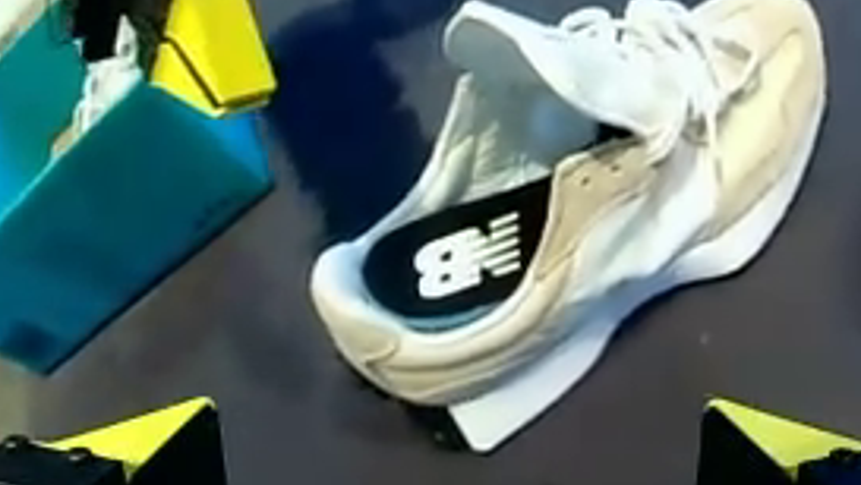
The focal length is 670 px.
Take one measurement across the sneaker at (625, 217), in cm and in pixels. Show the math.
Actual size ≈ 14.8 cm
Endpoints: (445, 118), (727, 273)
Apparent size = √((727 - 445)² + (273 - 118)²) = 322 px
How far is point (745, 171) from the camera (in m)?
0.271
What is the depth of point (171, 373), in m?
0.432
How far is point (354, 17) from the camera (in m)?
0.574
